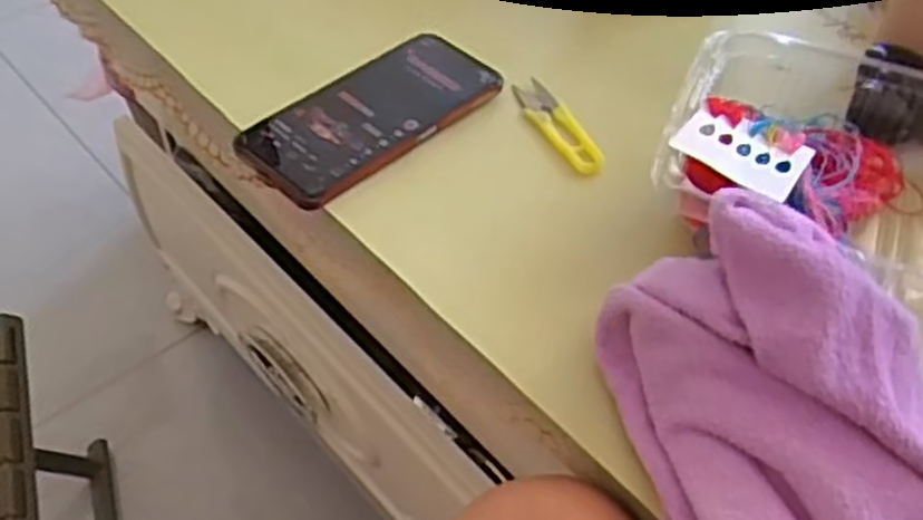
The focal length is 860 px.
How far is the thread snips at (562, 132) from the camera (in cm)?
54.5
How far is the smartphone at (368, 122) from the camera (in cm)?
53.9
